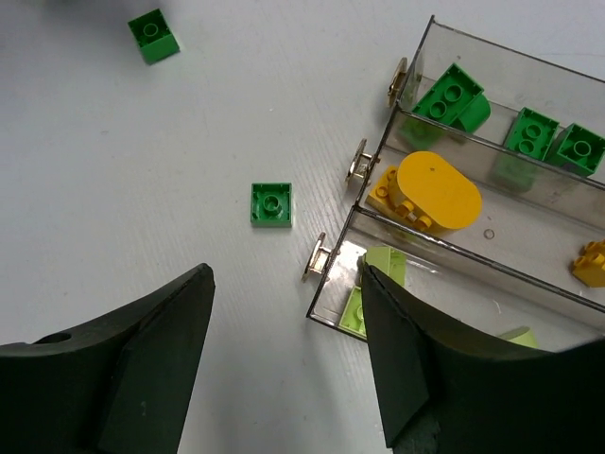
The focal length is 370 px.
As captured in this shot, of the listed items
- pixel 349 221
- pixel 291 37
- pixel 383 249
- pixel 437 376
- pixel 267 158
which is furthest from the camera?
pixel 291 37

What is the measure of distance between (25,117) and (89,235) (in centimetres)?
13.4

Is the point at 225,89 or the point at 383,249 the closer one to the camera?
the point at 383,249

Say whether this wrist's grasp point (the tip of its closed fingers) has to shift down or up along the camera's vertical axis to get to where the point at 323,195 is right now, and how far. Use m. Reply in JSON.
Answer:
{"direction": "up", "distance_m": 0.048}

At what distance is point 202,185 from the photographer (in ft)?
1.049

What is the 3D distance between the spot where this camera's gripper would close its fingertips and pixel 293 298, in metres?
0.153

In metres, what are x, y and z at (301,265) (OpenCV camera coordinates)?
(-0.001, 0.027, 0.304)

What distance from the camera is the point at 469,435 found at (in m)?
0.061

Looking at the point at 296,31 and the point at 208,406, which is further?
the point at 296,31

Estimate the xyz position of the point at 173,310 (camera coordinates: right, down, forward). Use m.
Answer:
(-0.036, 0.022, 0.103)

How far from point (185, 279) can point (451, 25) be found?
353 millimetres

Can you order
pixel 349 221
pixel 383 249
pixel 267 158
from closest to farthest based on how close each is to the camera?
1. pixel 383 249
2. pixel 349 221
3. pixel 267 158

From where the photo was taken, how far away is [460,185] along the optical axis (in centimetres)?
25.3

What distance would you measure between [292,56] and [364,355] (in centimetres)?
27.1

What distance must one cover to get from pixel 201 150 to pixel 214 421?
0.729 feet

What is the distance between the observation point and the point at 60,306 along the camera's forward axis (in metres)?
0.303

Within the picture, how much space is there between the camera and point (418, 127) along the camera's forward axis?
27.1cm

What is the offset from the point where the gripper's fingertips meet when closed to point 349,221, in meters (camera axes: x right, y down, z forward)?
(0.043, -0.025, 0.140)

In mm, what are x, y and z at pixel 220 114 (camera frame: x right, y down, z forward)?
(-74, -106, 333)

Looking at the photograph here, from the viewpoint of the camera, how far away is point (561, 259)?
0.298 metres

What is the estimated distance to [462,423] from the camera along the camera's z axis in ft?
0.204

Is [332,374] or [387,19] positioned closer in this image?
[332,374]

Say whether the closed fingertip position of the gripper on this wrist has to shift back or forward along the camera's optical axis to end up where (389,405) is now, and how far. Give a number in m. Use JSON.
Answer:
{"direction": "back", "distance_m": 0.046}

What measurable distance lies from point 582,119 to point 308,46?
244 mm

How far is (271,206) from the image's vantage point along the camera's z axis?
30.4cm

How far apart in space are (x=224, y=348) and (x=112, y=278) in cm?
11.1

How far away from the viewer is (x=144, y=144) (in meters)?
0.329
